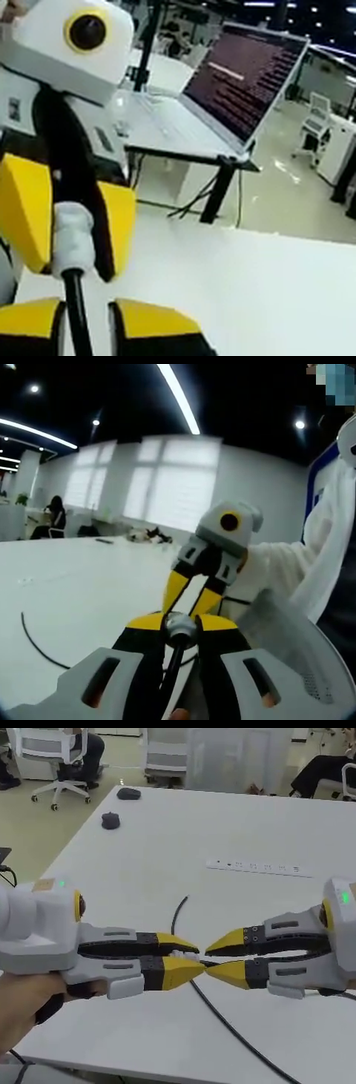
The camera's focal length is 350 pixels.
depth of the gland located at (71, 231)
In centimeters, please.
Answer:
Around 13.0 cm.
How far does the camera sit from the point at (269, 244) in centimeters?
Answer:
The camera is 70.8 cm from the point at (269, 244).
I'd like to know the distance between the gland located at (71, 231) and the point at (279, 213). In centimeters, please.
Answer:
Best guess: 306.8 cm.
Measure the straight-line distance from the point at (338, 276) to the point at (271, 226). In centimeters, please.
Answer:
It's about 209.9 cm.
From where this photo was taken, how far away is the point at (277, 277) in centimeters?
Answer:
Somewhere near 60.7 cm.
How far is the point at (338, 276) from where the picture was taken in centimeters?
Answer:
Its depth is about 67.9 cm.
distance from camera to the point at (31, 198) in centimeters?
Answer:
12.6 cm from the camera.
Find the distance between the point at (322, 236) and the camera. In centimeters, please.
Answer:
I'd estimate 287.4 cm.
